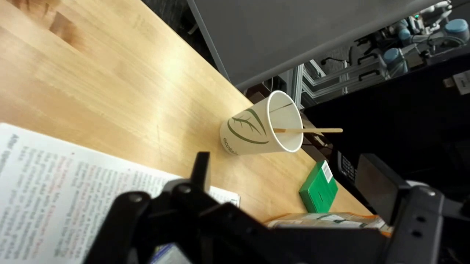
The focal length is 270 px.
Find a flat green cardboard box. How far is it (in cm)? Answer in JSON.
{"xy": [318, 191], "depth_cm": 56.7}
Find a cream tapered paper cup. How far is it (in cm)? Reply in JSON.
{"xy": [245, 130], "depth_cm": 38.1}
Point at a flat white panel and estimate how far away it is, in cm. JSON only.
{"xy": [66, 198], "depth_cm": 25.6}
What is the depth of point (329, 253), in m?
0.083
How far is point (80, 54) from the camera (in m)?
0.302
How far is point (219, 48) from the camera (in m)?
1.624
